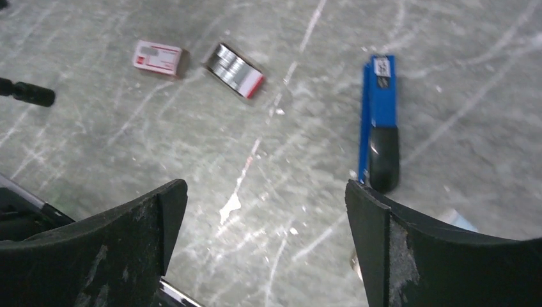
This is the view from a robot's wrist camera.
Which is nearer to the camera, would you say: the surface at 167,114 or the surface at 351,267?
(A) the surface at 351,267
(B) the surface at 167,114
A
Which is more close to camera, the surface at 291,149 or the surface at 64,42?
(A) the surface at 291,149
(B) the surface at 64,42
A
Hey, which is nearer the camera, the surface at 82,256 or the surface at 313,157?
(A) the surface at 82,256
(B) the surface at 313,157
A
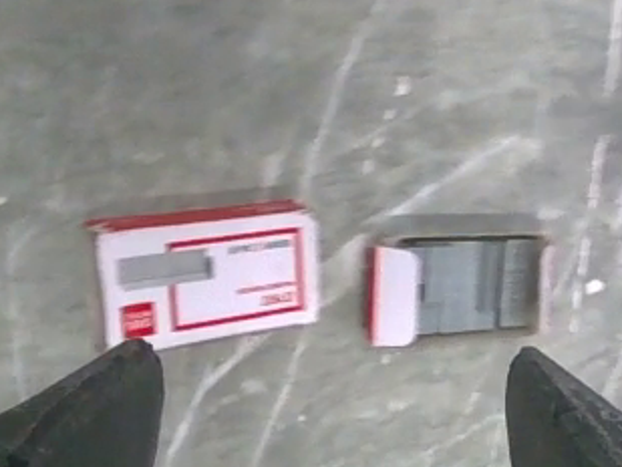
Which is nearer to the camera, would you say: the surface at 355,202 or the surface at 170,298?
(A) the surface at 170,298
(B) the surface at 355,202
A
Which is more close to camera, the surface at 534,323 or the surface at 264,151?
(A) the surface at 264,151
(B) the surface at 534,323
A
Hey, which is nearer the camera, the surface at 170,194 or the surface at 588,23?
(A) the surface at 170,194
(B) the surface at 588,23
A
